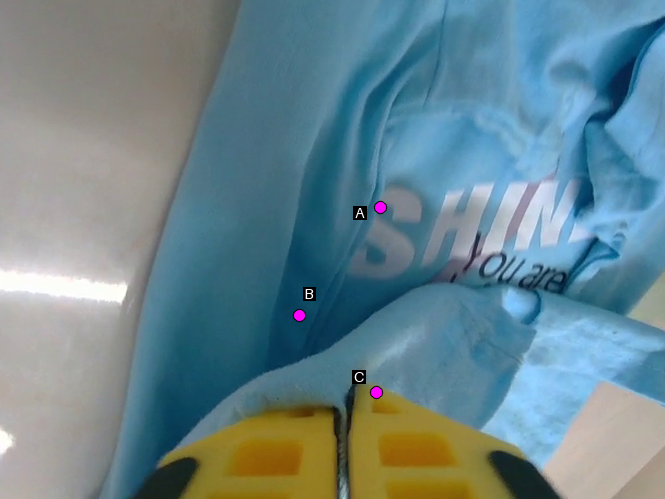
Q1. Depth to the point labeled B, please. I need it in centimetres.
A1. 14.4

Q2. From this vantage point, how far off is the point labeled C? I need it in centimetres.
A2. 8.5

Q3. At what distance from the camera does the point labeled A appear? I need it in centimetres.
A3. 13.9

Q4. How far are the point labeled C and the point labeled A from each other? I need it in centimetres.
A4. 6.8

